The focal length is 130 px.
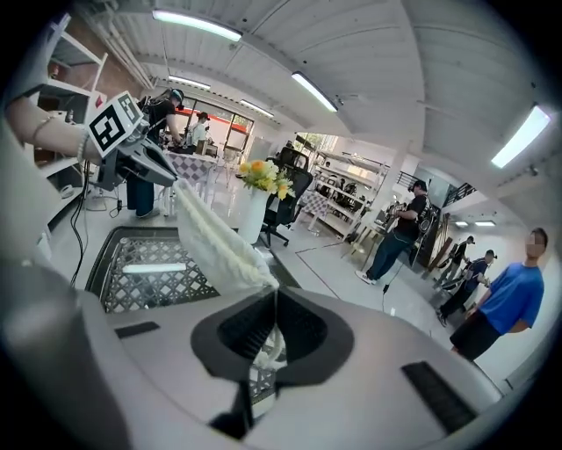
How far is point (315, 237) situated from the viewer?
2.56 metres

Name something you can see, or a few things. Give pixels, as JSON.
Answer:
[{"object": "bag", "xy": [216, 243]}, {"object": "cord", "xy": [277, 344]}]

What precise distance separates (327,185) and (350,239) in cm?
149.4

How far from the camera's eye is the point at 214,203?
246.6cm

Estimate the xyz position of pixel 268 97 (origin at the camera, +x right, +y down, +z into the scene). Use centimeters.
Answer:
(-30.8, -371.5, 311.8)

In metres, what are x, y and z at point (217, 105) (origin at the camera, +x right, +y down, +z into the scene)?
(-2.307, -4.351, 3.768)

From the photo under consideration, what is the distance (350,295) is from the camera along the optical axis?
1418 mm

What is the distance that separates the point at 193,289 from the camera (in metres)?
0.29

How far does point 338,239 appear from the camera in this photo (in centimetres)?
296.8

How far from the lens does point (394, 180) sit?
7.923 feet

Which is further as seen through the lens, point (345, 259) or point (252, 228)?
point (345, 259)

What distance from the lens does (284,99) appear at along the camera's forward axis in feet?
9.71

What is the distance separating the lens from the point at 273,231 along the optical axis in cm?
188.6

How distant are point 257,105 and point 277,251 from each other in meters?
4.56

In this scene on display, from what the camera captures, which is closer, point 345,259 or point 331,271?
point 331,271

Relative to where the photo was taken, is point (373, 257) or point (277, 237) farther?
point (373, 257)

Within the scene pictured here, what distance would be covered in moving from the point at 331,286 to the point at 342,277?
13.40 inches

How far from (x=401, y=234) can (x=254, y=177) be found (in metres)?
1.99
